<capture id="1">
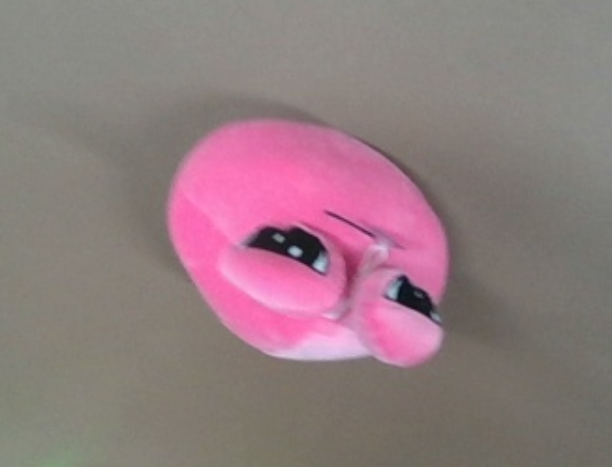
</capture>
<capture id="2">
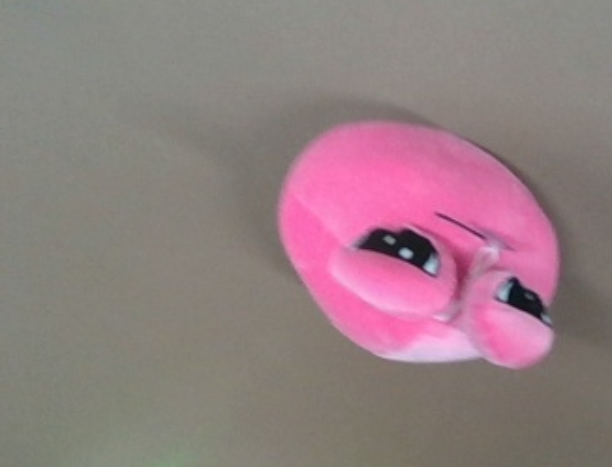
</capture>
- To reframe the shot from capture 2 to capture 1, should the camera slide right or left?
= right
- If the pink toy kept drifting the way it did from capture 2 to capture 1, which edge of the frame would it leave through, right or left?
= left
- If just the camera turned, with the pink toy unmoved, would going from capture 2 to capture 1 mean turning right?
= yes
